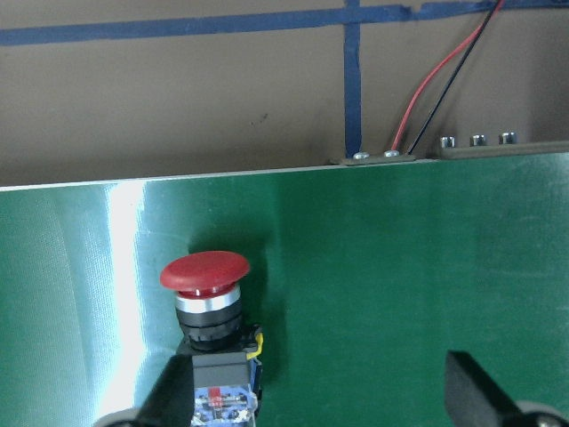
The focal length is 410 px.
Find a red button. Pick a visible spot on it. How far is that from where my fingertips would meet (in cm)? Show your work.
Where the fingertips would meet: at (317, 365), depth ≈ 16.0 cm
Red button: at (202, 275), depth ≈ 17.8 cm
Forward = object depth − fingertip depth = 17.8 − 16.0 = 1.8 cm
Right of the fingertips ≈ -4.9 cm
Down from the fingertips ≈ -3.2 cm
Distance = √(forward² + right² + down²) = √(1.8² + (-4.9)² + (-3.2)²) = 6.1 cm
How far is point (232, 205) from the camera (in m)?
0.197
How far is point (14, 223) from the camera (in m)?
0.203
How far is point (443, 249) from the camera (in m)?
0.197
